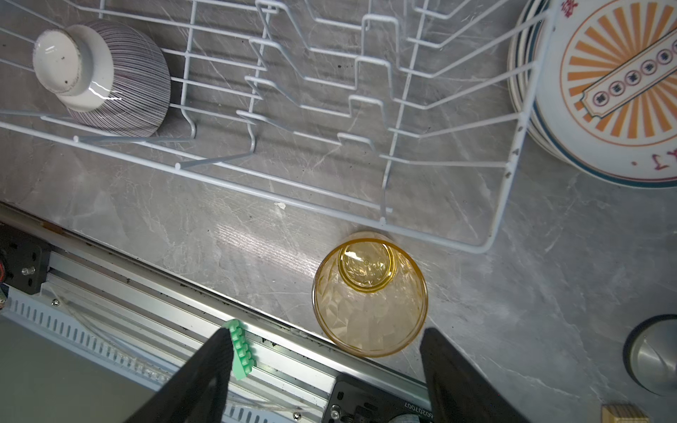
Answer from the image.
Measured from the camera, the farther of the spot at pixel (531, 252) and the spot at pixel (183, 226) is the spot at pixel (183, 226).
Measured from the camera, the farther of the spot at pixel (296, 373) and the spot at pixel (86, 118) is the spot at pixel (296, 373).
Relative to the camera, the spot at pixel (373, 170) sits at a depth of 25.5 centimeters.
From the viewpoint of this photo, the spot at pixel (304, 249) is 27.2 centimeters away.
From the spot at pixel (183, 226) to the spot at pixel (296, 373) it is 21.5 centimeters.
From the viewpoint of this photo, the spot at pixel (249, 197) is 27.5 centimeters away.
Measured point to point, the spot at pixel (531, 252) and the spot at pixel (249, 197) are 30.4 centimeters apart.
